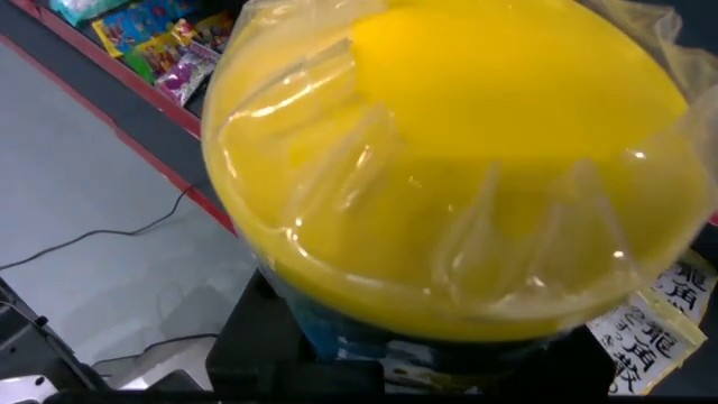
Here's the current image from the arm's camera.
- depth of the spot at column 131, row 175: 1295 millimeters
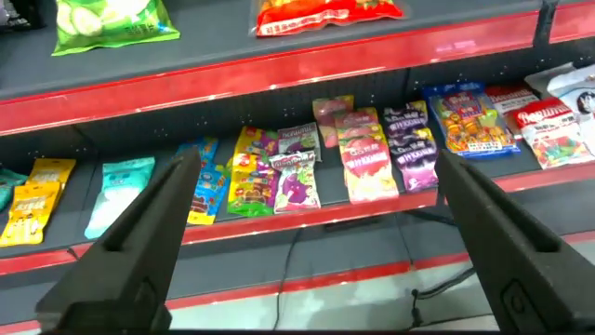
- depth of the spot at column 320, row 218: 721 millimeters
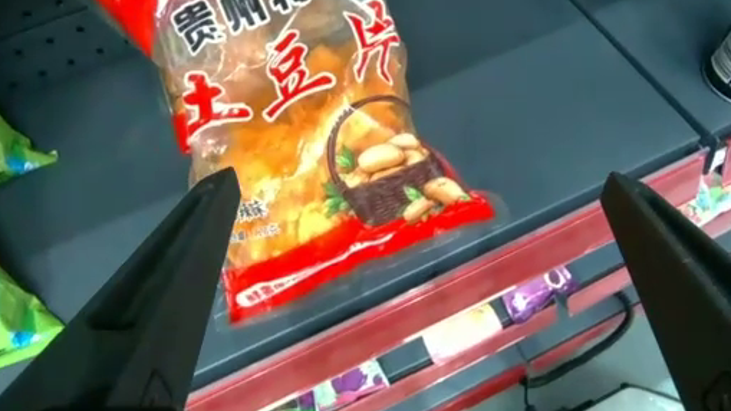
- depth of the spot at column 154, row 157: 378 millimeters
